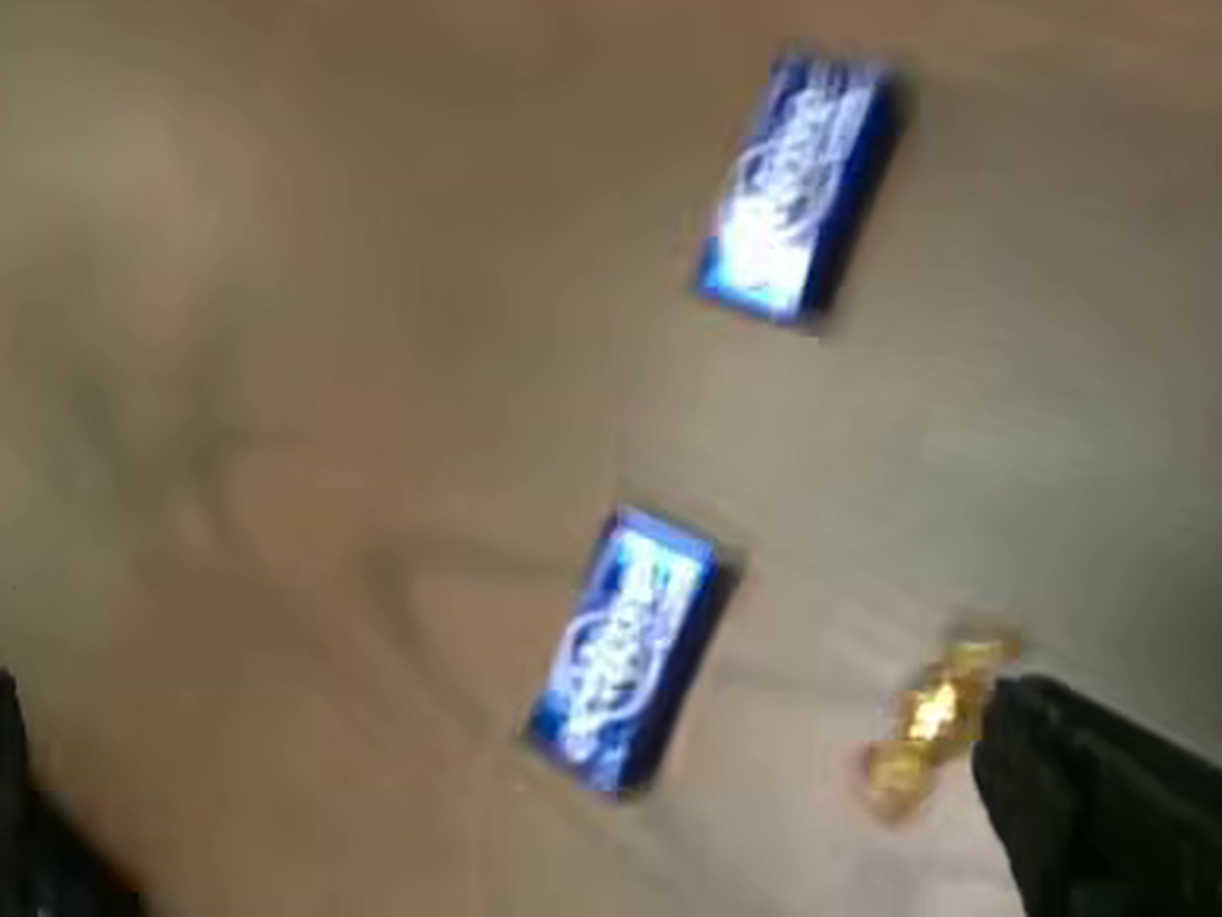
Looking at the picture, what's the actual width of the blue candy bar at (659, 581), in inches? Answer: About 1.5 in.
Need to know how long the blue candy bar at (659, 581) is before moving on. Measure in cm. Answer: About 8.0 cm.
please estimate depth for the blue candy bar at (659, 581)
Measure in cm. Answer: About 30.0 cm.
